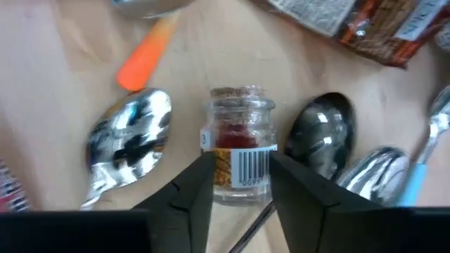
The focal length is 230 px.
> Looking through the wrist camera, on which side of the gripper would you find the pale blue handle: left or right?
right
> To move the pale blue handle away from the middle of the image, do I slide it right or left?
right
